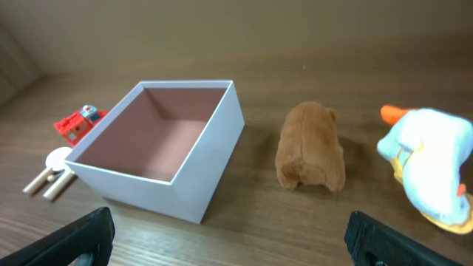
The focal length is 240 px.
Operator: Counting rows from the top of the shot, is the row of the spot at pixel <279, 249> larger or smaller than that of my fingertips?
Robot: larger
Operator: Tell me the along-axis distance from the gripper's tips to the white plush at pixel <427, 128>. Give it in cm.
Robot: 15.2
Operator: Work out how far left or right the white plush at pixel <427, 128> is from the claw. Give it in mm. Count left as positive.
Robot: -196
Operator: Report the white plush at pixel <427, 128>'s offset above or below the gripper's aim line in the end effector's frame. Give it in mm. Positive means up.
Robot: -26
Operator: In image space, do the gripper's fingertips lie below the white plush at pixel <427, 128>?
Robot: yes
